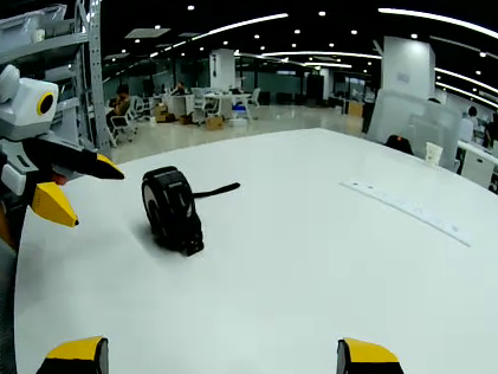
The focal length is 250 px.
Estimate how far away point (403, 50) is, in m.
3.027
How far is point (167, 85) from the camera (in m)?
5.063
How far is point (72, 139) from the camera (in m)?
1.001
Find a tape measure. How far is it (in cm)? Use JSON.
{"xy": [172, 208], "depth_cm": 27.2}
